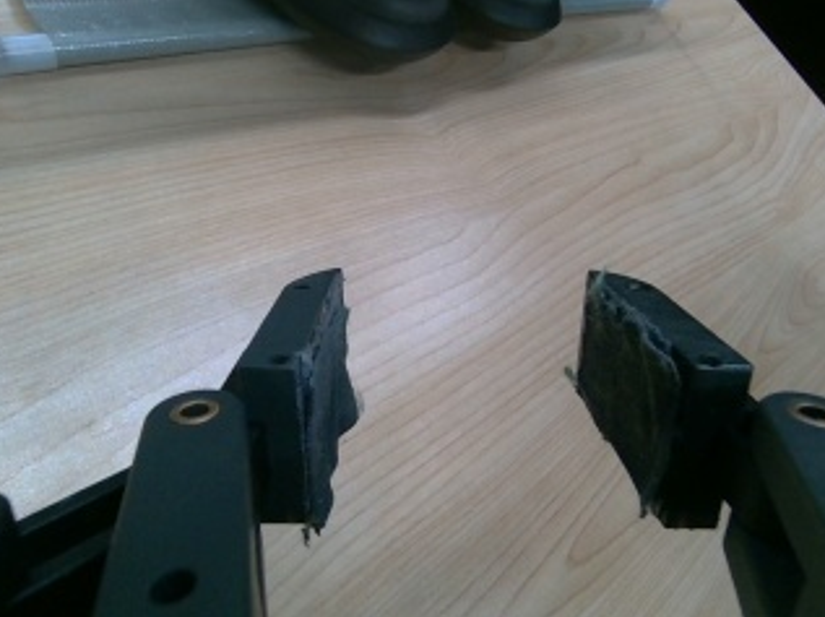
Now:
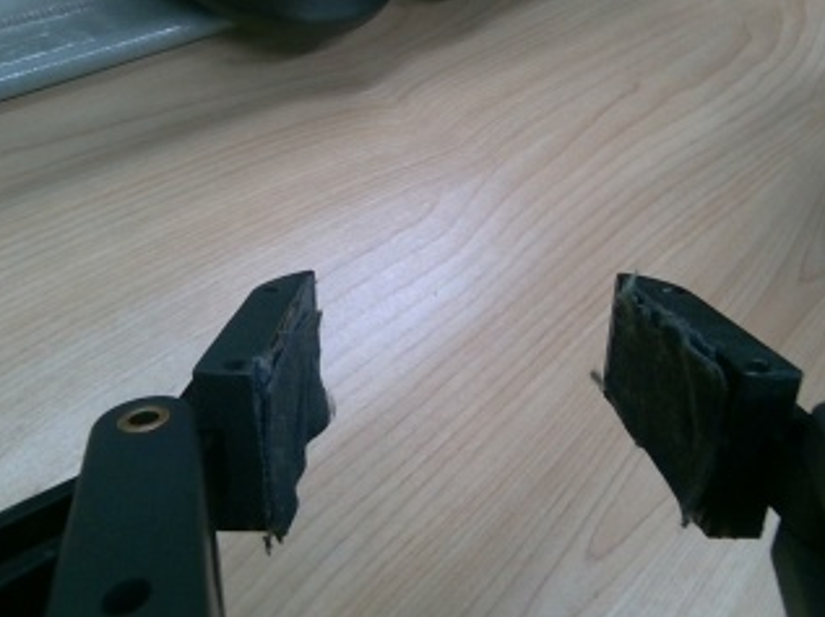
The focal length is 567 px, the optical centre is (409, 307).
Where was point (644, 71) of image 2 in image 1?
[645, 148]
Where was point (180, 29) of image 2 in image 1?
[263, 32]
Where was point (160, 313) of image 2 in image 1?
[217, 281]
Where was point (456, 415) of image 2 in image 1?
[467, 417]
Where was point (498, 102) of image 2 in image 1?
[523, 151]
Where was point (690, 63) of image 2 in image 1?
[683, 149]
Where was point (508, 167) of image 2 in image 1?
[527, 209]
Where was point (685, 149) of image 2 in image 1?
[674, 221]
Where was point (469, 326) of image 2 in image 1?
[484, 341]
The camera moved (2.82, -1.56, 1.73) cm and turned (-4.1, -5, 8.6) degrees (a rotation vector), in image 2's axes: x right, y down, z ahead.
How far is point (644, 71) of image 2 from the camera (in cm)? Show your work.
In image 1: (645, 148)
Lens distortion: small
Corrected for the turn = (645, 148) rotated by (4.1, 5, -8.6) degrees = (680, 56)
Disparity in x = 680 - 644 = 36 px
Pixels from centre = 680 - 409 = 271 px
Depth = (focal length * move right - pixels from centre * move ahead) / disparity = (567 * 2.82 - 271 * 1.73) / 36 = (1598.94 - 468.83) / 36 = 1130.11 / 36 = 31.4 cm
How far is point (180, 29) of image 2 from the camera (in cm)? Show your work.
In image 1: (263, 32)
Lens distortion: small
Corrected for the turn = (263, 32) rotated by (4.1, 5, -8.6) degrees = (267, 9)
Disparity in x = 267 - 180 = 87 px
Pixels from centre = 267 - 409 = -142 px
Depth = (focal length * move right - pixels from centre * move ahead) / disparity = (567 * 2.82 - (-142) * 1.73) / 87 = (1598.94 - (-245.66)) / 87 = 1844.6 / 87 = 21.2 cm
